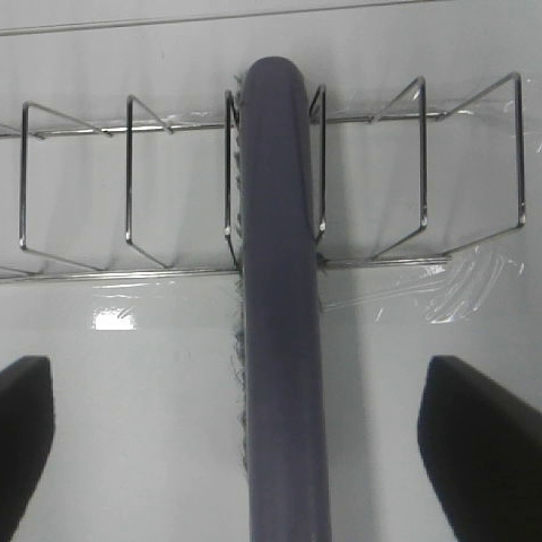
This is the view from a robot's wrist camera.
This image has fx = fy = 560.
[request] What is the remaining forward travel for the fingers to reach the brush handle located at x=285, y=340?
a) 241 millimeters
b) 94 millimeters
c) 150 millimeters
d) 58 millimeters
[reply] b
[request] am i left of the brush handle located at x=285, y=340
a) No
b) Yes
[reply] b
